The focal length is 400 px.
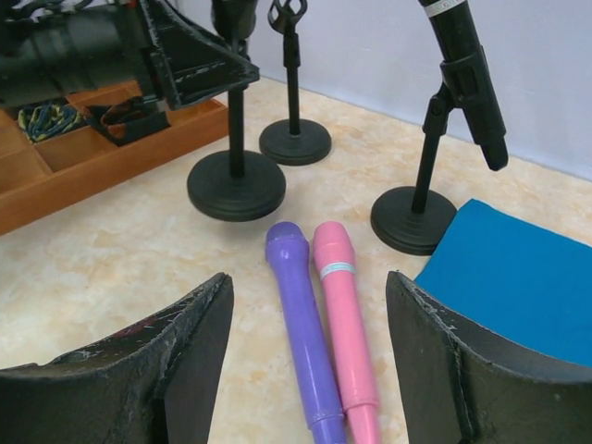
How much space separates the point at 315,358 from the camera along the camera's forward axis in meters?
0.34

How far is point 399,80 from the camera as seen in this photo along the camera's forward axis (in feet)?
2.25

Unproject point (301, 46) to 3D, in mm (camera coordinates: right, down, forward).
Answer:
(11, -335, 764)

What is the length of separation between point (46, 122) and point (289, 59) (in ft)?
1.17

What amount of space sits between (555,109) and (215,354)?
63.7 cm

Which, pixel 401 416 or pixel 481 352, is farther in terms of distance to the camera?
pixel 401 416

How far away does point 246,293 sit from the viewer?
434 mm

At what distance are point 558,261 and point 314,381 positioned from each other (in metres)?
0.31

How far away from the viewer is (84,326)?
1.347ft

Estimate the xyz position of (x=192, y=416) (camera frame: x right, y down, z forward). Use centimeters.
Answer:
(-2.6, 4.9, 10.2)

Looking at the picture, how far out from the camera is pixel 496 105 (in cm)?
36.8

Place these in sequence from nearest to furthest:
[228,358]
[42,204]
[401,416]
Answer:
[401,416] → [228,358] → [42,204]

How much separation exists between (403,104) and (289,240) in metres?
0.42

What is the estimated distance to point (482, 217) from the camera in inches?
18.35

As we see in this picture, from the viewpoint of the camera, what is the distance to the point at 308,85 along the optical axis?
2.647ft

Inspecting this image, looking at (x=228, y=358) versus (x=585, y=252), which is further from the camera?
(x=585, y=252)

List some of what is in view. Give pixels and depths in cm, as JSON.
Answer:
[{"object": "pink microphone", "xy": [344, 314], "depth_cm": 37.3}, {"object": "purple microphone", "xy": [303, 319], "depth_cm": 37.2}]

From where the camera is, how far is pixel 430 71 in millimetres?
646
